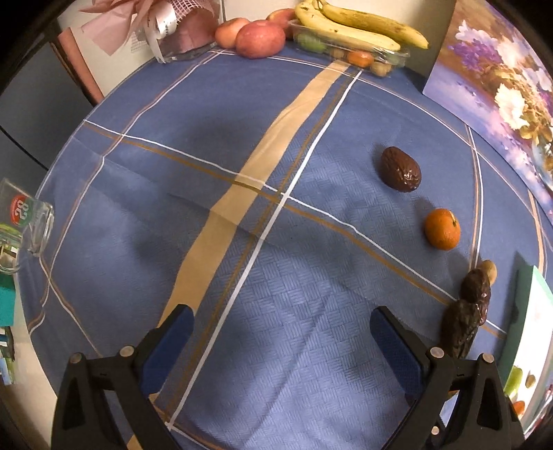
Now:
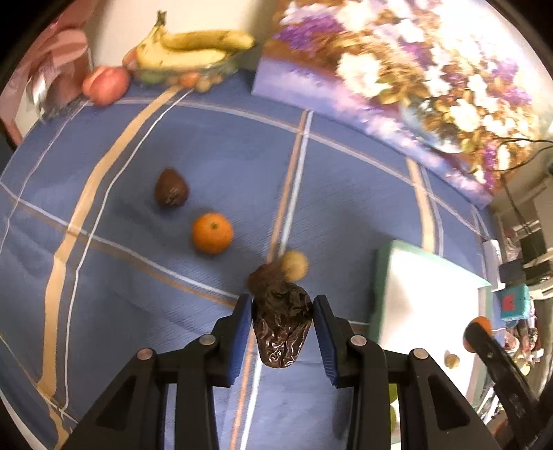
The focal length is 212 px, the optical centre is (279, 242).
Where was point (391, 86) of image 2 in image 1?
[529, 123]
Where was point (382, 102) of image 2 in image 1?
[521, 136]
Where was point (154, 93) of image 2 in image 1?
[320, 61]
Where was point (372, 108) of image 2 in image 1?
[514, 139]
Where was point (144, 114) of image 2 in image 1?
[325, 77]
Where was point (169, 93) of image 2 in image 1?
[339, 65]
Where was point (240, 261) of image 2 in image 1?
[454, 261]
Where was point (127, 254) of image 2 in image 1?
[348, 230]
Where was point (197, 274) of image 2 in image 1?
[424, 268]
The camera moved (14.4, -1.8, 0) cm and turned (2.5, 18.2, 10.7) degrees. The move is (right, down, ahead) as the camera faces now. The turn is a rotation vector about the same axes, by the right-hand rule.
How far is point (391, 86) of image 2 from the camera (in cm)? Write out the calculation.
Match in image 1: (529, 123)
Lens distortion: too large to triangulate
Estimated depth ≈ 22.3 cm
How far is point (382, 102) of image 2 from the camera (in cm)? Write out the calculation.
Match in image 1: (521, 136)
Lens distortion: too large to triangulate
Estimated depth ≈ 25.1 cm
